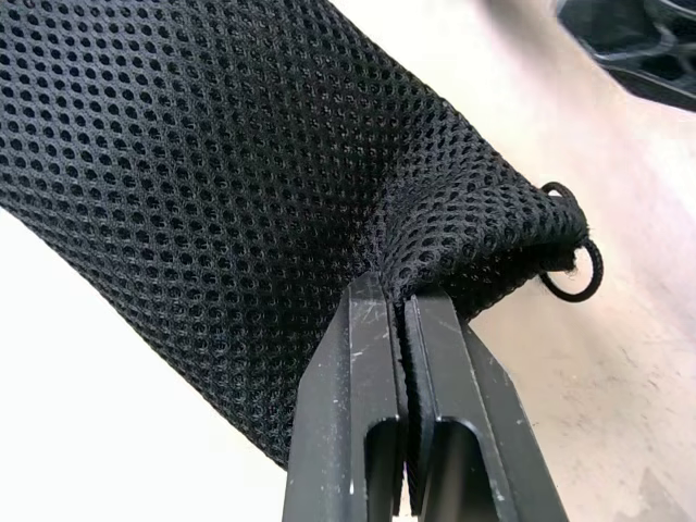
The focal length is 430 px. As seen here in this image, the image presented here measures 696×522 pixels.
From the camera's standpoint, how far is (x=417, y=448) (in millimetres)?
61

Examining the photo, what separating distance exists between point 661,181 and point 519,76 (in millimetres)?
93

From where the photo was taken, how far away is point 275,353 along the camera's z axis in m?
0.094

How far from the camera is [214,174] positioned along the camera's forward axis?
9.1 centimetres

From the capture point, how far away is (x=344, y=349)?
6.6 centimetres

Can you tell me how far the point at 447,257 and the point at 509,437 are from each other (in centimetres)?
3.2

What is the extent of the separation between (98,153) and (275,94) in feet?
0.131

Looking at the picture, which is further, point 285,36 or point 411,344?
point 285,36

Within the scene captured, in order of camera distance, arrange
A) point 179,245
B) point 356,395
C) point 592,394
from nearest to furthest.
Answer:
1. point 356,395
2. point 179,245
3. point 592,394

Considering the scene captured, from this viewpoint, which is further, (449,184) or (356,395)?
(449,184)

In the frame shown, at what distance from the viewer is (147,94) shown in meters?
0.090

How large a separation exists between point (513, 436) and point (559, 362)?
0.404ft

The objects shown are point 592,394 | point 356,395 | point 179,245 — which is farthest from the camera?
point 592,394

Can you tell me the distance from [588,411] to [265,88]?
0.165 meters

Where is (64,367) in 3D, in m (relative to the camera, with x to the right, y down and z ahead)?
(-0.066, 0.024, 0.098)

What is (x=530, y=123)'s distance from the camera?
0.177m

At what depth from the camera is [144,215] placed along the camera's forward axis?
88 mm

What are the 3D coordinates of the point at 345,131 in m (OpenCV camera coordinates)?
(-0.001, -0.032, 0.105)

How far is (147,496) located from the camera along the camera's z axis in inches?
3.87

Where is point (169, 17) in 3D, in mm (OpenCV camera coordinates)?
(-39, -54, 92)

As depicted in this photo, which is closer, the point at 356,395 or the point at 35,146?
the point at 356,395

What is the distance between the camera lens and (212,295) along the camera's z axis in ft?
0.296
